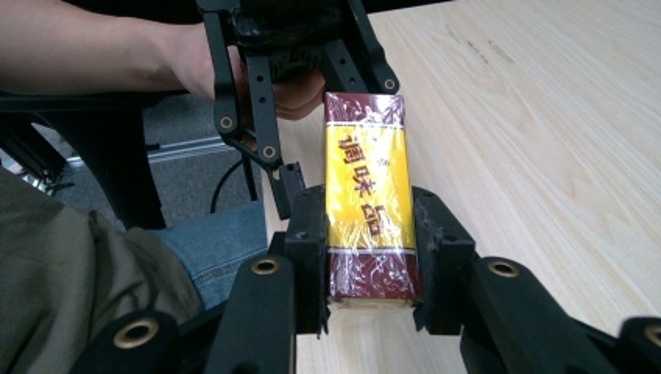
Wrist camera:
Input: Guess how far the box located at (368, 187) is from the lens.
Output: The camera is 3.7 in from the box located at (368, 187).
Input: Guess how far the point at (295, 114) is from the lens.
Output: The camera is 8.9 in from the point at (295, 114).
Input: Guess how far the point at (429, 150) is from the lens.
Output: The camera is 11.9 in from the point at (429, 150).
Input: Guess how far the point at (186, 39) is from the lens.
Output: The camera is 9.6 in from the point at (186, 39).
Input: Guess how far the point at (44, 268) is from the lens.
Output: The camera is 9.6 in from the point at (44, 268).
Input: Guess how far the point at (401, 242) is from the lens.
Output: The camera is 3.4 in from the point at (401, 242).
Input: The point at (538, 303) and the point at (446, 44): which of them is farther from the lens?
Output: The point at (446, 44) lies farther out.
